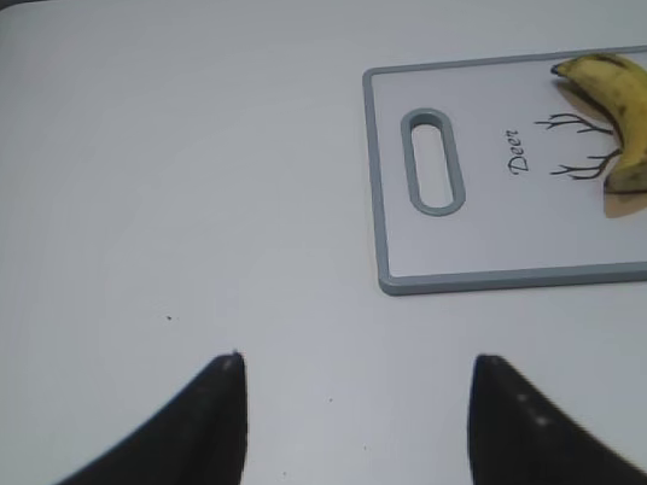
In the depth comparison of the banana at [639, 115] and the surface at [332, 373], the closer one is the surface at [332, 373].
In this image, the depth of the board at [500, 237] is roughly 40.7 centimetres.
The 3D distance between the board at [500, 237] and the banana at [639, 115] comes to 13.8 centimetres.
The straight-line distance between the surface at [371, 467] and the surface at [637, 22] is 45.7 centimetres.
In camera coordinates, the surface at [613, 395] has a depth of 33.6 centimetres.
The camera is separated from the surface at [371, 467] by 33.0 centimetres.
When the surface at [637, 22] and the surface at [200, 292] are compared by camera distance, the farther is the surface at [637, 22].
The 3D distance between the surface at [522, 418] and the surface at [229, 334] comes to 31.5 centimetres.
